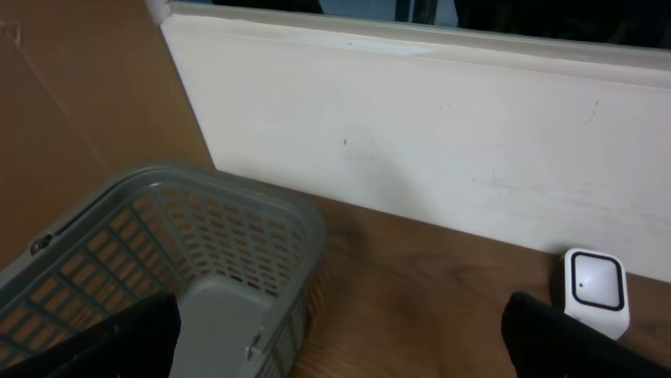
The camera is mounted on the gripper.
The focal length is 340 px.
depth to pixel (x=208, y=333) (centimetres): 56.2
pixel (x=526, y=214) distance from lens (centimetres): 62.3
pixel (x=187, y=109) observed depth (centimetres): 71.0
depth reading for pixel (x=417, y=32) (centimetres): 49.9
